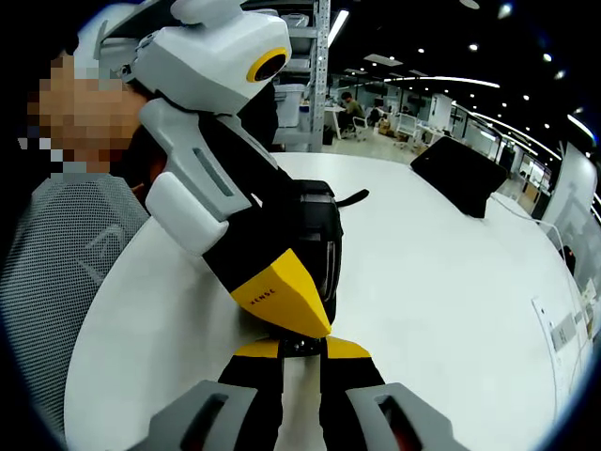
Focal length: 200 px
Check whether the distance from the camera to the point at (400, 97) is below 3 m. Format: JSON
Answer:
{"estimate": false}
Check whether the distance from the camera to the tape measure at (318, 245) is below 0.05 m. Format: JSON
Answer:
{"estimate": false}
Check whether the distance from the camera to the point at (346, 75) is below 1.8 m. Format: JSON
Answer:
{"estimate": false}
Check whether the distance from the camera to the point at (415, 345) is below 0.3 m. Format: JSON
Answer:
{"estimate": true}
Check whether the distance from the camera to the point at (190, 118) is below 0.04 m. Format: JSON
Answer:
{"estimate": false}
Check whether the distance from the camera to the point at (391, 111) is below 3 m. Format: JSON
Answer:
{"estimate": false}
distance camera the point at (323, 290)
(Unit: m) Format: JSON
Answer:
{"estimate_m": 0.10}
